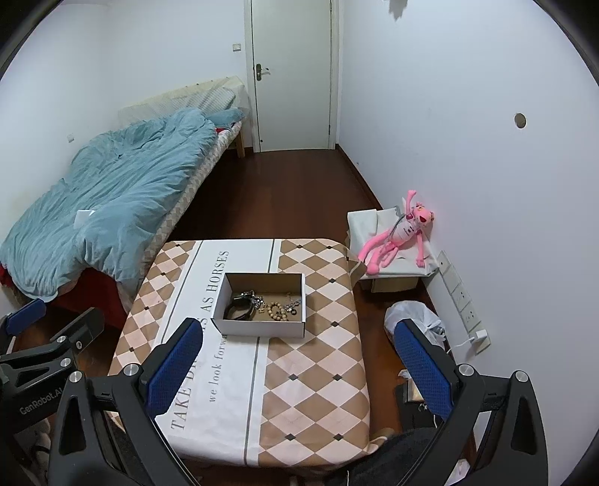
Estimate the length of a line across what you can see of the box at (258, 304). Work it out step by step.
Actual size: about 13.8 cm
Edges: (258, 337), (259, 273)
Size in the image = sqrt((259 - 258)^2 + (337 - 273)^2) = 64 px
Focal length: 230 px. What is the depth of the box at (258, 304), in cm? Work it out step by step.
Depth = focal length * actual size / size in the image = 230 * 13.8 / 64 = 49.6 cm
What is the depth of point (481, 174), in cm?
53.9
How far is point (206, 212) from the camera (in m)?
1.586
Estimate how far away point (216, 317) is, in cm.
43.4
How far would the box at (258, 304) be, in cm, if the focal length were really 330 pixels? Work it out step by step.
Depth = focal length * actual size / size in the image = 330 * 13.8 / 64 = 71.2 cm
